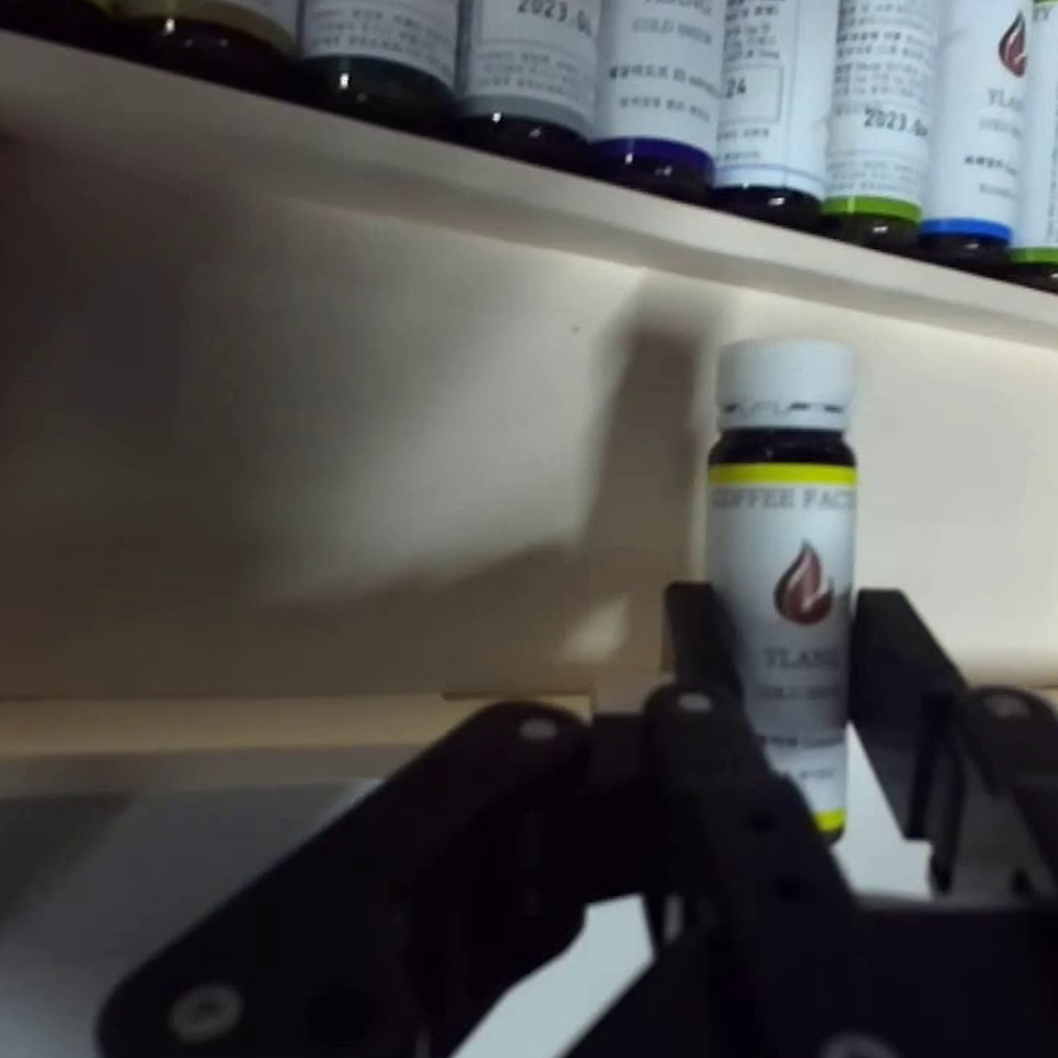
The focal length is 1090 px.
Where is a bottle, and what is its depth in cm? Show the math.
Location: (781, 551)
Edges: (715, 588), (854, 591)
Span in pixels = √((854 − 715)² + (591 − 588)²) = 139 px
Physical span ≈ 2.1 cm
Depth = focal length × physical span / span in pixels = 1090 × 2.1 / 139 = 16.5 cm
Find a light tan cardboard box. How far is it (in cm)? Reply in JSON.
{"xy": [511, 205], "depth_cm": 16.8}
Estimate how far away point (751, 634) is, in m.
0.162
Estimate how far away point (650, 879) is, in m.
0.123
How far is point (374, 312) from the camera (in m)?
0.177
